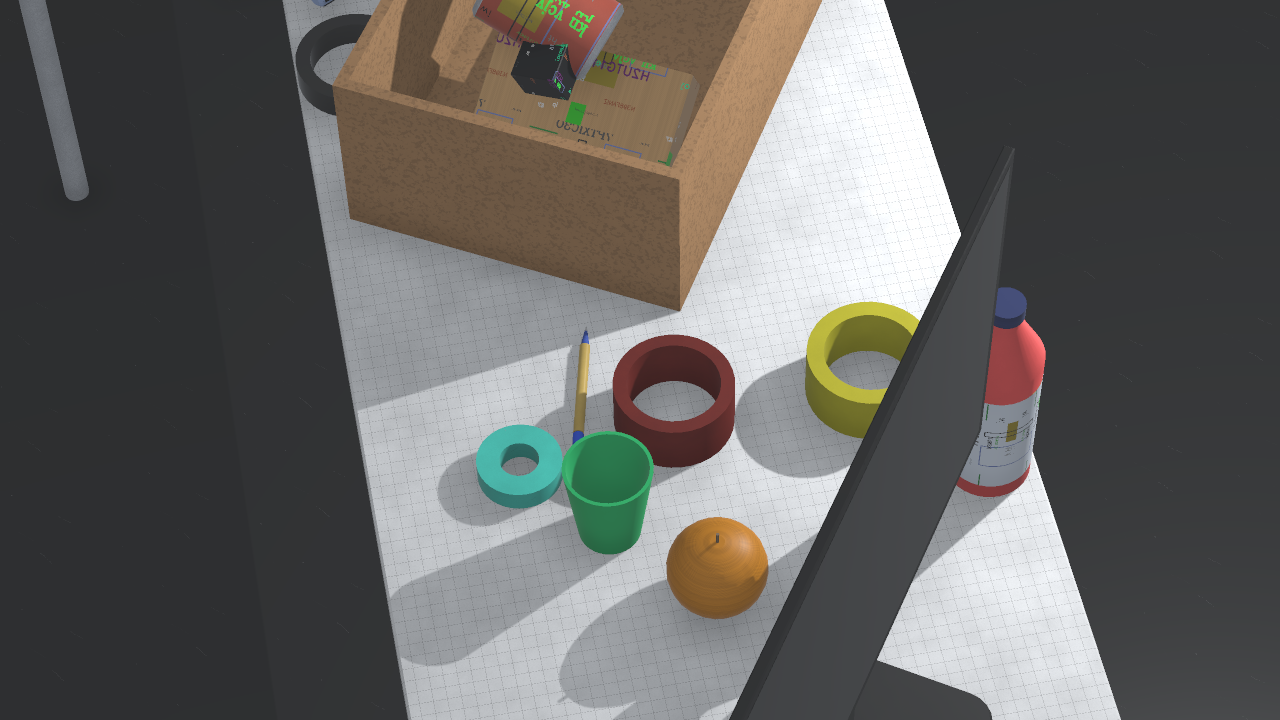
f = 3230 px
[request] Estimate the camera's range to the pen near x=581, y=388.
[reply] Its depth is about 8.7 feet.
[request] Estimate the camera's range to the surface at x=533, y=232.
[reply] Its depth is about 8.8 feet.
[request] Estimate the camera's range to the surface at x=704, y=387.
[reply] Its depth is about 8.7 feet.
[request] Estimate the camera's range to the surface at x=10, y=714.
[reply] Its depth is about 11.0 feet.
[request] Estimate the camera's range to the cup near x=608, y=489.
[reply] Its depth is about 8.4 feet.
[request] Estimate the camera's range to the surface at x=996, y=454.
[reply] Its depth is about 8.3 feet.
